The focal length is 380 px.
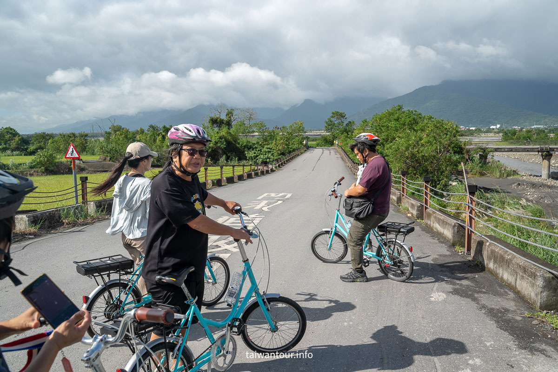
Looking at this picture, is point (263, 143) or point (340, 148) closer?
point (263, 143)

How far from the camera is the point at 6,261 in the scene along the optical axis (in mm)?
1342

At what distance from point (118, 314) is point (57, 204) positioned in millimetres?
12897

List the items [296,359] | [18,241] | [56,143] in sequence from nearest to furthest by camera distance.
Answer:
1. [296,359]
2. [18,241]
3. [56,143]

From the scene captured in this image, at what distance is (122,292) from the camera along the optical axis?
3.85m

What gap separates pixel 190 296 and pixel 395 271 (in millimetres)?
3684

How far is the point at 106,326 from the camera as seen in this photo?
89.3 inches

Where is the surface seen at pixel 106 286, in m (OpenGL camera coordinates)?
(-1.71, -0.99, -3.73)

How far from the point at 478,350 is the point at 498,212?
9.68 meters

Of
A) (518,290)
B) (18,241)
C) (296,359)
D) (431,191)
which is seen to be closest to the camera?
(296,359)

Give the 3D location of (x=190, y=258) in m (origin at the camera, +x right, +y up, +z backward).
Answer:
(-0.64, -0.52, -2.74)

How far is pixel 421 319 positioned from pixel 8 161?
51.6m

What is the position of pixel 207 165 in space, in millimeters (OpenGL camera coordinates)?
(-8586, 2473, -45094)

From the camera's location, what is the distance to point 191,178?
297 centimetres

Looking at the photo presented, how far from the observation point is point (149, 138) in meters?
59.8

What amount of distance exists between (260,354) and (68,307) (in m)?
2.46

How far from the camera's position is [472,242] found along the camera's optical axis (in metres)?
6.49

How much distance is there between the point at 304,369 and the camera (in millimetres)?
3330

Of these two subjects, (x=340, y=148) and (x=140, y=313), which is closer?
(x=140, y=313)

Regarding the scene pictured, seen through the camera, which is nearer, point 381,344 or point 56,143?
point 381,344

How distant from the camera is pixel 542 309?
440cm

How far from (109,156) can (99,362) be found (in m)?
49.2

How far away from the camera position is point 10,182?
4.29 feet
